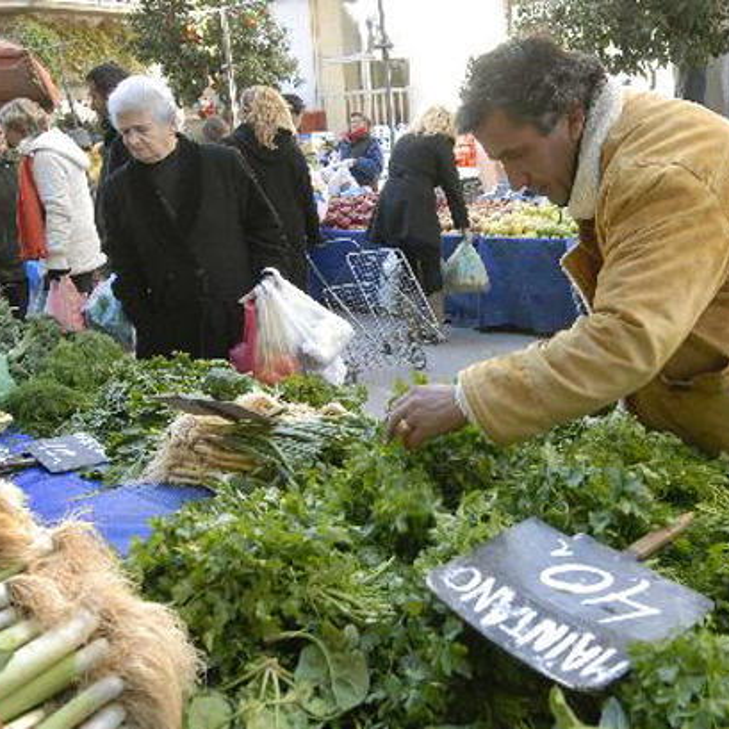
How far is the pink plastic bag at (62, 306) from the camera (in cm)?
672.3
